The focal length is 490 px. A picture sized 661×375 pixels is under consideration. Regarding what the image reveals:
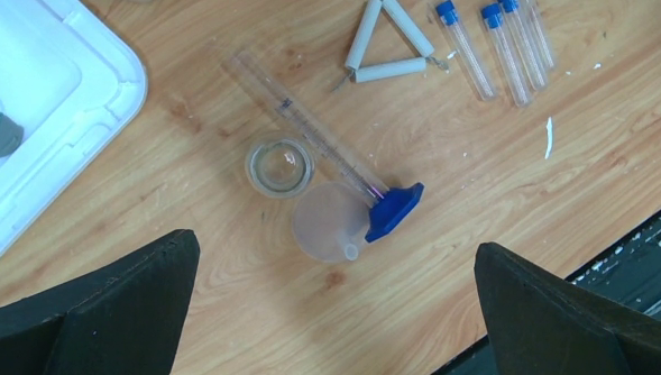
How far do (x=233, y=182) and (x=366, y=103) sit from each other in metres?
0.12

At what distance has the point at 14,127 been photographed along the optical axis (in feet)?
1.12

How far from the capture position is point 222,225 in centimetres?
37.0

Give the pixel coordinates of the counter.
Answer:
(637, 79)

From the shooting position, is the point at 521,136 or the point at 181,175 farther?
the point at 521,136

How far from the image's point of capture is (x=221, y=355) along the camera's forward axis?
0.38 metres

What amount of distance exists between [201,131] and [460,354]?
0.28 meters

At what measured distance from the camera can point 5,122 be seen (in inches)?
13.37

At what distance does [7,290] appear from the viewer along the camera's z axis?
35.6 centimetres

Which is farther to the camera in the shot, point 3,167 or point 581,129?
point 581,129

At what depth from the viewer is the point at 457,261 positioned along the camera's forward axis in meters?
0.40

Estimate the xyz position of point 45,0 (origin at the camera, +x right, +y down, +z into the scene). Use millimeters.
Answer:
(-196, -129, 332)

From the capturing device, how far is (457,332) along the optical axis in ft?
1.32

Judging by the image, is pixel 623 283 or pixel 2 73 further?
pixel 623 283

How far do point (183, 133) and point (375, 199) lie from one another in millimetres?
152

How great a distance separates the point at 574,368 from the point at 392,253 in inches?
11.92

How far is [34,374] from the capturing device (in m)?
0.07

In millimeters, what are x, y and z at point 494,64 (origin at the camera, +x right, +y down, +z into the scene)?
(130, -97, 381)
